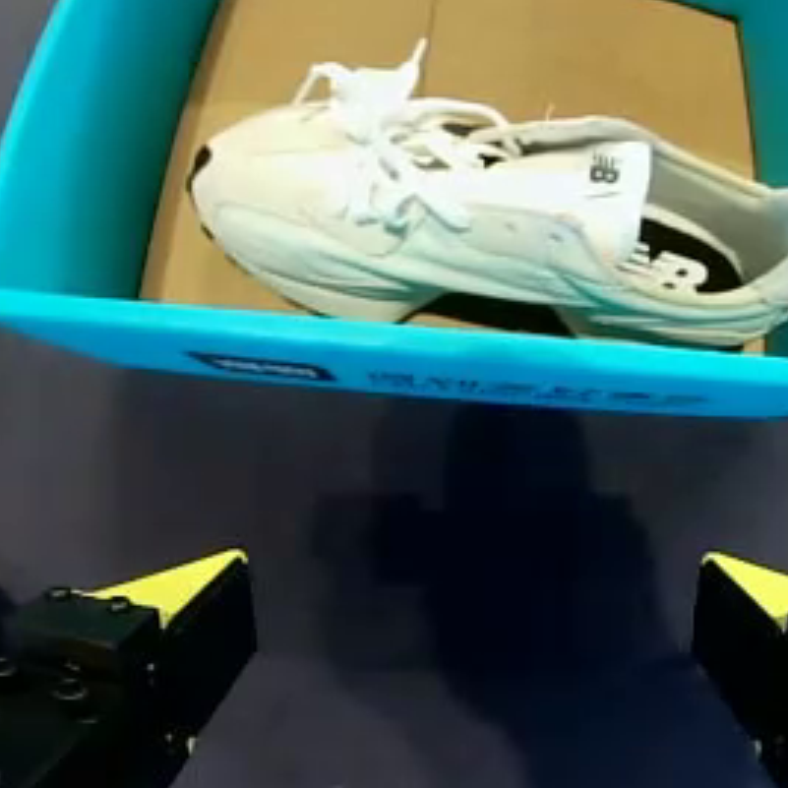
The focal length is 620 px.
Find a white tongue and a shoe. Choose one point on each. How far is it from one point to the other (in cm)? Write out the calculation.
White tongue: at (591, 187), depth ≈ 21.7 cm
Shoe: at (367, 202), depth ≈ 23.6 cm
Gap in the image plane ≈ 8.4 cm
Depth gap = 23.6 - 21.7 = 1.9 cm
Straight-line distance = √(gap in the image plane² + depth gap²) = √(8.4² + 1.9²) = 8.6 cm
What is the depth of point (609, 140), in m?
0.23
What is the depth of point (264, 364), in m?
0.24
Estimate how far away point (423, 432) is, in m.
0.31
